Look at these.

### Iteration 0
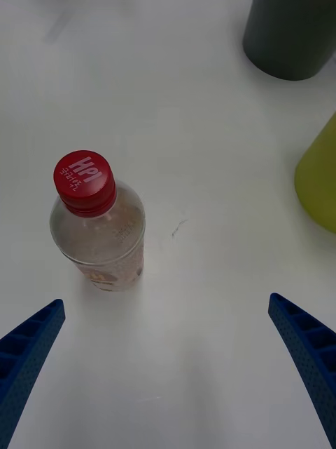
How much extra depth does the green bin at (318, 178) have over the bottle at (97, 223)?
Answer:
0.189m
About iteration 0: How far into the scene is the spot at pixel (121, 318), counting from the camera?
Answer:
0.312m
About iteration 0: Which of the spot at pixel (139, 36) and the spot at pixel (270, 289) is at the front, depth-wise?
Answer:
the spot at pixel (270, 289)

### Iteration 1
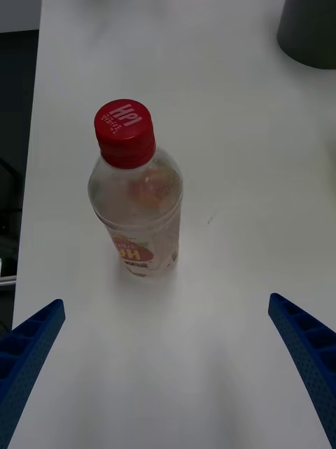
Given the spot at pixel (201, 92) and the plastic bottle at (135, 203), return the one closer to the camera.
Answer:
the plastic bottle at (135, 203)
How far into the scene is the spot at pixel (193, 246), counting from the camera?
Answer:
0.332m
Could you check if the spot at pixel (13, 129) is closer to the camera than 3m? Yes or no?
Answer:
yes

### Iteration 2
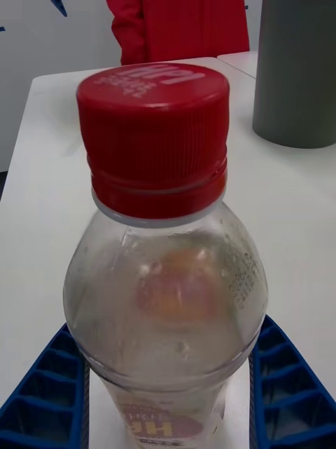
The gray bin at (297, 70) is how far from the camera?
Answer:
0.386m
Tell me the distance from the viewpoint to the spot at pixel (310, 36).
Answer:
0.353m
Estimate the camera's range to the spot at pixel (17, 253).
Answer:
0.293m
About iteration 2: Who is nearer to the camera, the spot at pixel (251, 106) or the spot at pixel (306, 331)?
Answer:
the spot at pixel (306, 331)
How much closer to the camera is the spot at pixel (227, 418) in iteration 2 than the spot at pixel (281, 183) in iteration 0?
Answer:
0.215m

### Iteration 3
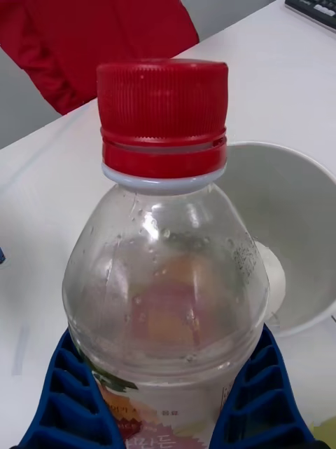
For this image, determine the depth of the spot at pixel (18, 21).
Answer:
0.623m

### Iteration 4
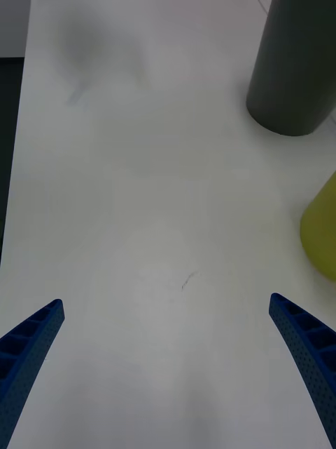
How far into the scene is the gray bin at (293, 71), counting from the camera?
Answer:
0.413m
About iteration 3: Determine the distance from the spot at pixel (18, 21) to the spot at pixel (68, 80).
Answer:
0.154m
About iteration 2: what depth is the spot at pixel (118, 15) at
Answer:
0.914m
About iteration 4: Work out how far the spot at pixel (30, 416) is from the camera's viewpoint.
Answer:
0.280m
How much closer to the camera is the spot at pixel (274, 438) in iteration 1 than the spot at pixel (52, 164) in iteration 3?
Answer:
0.420m
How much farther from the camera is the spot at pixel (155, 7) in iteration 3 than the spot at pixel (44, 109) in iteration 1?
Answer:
0.280m
